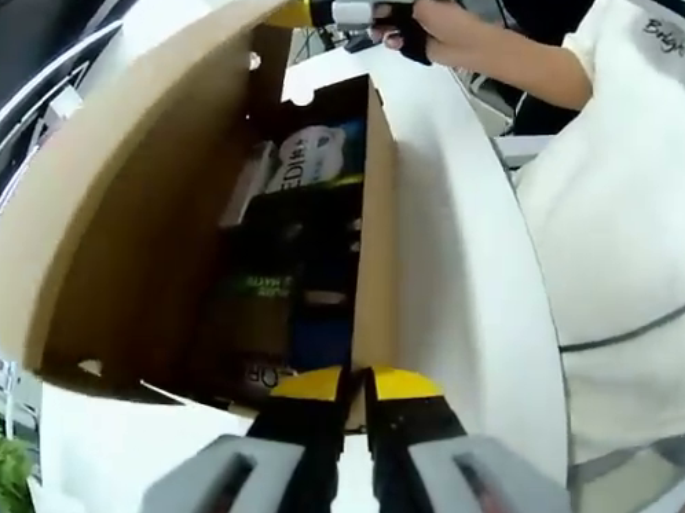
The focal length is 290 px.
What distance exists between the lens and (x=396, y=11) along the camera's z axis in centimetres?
18.1

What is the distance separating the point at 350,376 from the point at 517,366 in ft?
0.414

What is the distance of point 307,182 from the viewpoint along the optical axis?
23.2 cm

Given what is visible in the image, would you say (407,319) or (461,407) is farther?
(407,319)

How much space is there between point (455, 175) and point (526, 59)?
149 millimetres

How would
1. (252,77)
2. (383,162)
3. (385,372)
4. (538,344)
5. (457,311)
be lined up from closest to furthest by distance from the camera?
(385,372)
(538,344)
(457,311)
(383,162)
(252,77)

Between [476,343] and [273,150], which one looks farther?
[273,150]

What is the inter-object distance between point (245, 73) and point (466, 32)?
22.8 cm

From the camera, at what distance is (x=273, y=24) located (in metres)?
0.186

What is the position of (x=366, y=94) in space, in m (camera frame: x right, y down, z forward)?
(0.024, -0.163, 0.259)

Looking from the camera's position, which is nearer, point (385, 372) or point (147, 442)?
point (385, 372)

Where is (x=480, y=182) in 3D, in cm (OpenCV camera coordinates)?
(12.9, -6.8, 24.3)

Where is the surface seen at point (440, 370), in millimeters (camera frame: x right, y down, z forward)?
(66, 79, 179)

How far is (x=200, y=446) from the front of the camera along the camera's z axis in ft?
0.691

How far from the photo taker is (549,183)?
0.194m

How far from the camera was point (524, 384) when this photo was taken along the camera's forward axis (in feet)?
0.489

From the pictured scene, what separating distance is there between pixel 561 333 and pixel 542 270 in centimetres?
5.2

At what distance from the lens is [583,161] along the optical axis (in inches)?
5.94

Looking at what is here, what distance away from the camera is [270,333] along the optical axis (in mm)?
169

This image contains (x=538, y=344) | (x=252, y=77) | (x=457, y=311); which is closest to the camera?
(x=538, y=344)

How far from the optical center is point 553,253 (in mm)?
176

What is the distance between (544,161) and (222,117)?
1.034 feet

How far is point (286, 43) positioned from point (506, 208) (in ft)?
0.876
